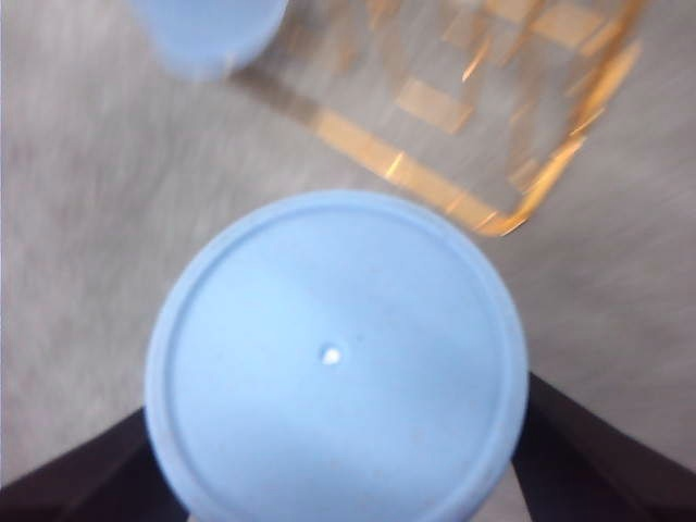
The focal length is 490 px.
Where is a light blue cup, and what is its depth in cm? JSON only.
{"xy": [337, 375], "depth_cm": 7.2}
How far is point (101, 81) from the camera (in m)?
0.344
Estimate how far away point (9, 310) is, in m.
0.301
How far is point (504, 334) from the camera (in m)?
0.074
